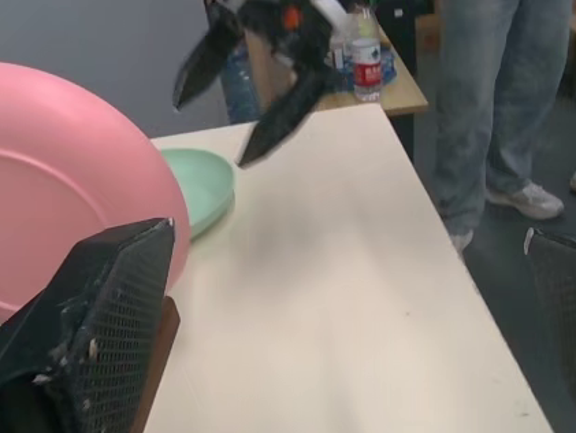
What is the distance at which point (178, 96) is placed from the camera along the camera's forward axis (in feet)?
1.162

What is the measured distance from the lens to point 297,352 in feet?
1.140

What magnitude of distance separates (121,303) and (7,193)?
0.713 feet

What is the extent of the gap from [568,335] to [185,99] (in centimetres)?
30.8

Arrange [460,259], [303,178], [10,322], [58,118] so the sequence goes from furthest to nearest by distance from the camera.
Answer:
[303,178] > [460,259] > [58,118] > [10,322]

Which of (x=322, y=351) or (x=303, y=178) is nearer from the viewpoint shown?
(x=322, y=351)

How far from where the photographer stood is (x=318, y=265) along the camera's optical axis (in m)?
0.416

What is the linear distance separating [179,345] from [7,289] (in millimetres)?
115

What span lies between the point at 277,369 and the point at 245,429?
44 mm

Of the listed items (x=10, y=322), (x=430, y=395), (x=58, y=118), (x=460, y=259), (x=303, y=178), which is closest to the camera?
(x=10, y=322)

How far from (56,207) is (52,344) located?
8.66 inches

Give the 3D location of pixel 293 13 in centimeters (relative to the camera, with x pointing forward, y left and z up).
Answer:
(30.2, -0.3, 11.4)

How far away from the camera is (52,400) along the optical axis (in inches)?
2.43

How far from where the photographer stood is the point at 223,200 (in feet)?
1.593

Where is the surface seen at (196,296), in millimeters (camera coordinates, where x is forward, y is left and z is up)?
(408, 68, -60)

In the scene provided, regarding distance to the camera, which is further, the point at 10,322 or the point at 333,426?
the point at 333,426

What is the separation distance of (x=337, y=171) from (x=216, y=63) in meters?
0.208

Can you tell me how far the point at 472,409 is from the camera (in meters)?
0.291

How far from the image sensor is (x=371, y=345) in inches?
13.46

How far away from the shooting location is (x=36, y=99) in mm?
243

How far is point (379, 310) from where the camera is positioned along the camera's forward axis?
366 mm

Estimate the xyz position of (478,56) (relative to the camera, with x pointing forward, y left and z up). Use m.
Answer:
(1.144, -0.411, 0.346)

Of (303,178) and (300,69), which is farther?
(303,178)
